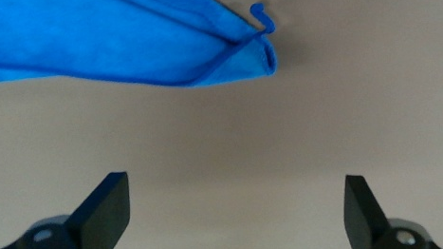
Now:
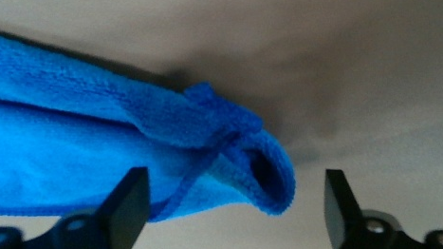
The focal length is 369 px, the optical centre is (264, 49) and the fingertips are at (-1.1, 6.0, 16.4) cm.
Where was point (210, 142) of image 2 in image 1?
[243, 37]
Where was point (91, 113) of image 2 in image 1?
[181, 15]
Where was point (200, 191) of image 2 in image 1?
[227, 68]
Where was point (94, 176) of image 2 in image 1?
[161, 53]
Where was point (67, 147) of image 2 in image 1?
[157, 34]
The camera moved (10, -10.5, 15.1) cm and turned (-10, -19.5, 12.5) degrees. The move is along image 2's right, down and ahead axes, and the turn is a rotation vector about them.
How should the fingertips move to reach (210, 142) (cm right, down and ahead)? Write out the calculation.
Same point in image 1: (243, 37)
Lens distortion: small
Without the rotation = (243, 37) rotated by (10, 19.5, -12.5) degrees = (362, -40)
Parallax in y = -40 - 142 = -182 px
Pixels from centre = -40 - 49 = -89 px
Depth = (focal length · move down - pixels from centre · move ahead) / parallax = (369 · (-10.5) - (-89) · 15.1) / (-182) = (-3874.5 - (-1343.9)) / (-182) = -2530.6 / (-182) = 13.9 cm
Right of the camera = (x - centre x) · depth / focal length = (210 - 264) · 13.9 / 369 = -2.0 cm
Down from the camera = (y - centre y) · depth / focal length = (142 - 49) · 13.9 / 369 = 3.5 cm
Offset = (right, down, depth) - fingertips = (-2.0, 3.5, 13.9) - (-1.1, 6.0, 16.4) = (-0.9, -2.5, -2.5) cm
Between the fingers? no
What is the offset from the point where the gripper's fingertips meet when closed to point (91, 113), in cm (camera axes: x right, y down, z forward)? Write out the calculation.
Same point in image 1: (181, 15)
Lens distortion: small
Without the rotation = (181, 15) rotated by (10, 19.5, -12.5) degrees = (294, -45)
Parallax in x = 294 - 91 = 203 px
Pixels from centre = 294 - 264 = 30 px
Depth = (focal length · move right - pixels from centre · move ahead) / parallax = (369 · 10 - 30 · 15.1) / 203 = (3690 - 453) / 203 = 3237 / 203 = 15.9 cm
Right of the camera = (x - centre x) · depth / focal length = (91 - 264) · 15.9 / 369 = -7.5 cm
Down from the camera = (y - centre y) · depth / focal length = (113 - 49) · 15.9 / 369 = 2.8 cm
Offset = (right, down, depth) - fingertips = (-7.5, 2.8, 15.9) - (-1.1, 6.0, 16.4) = (-6.4, -3.2, -0.5) cm
Between the fingers? no
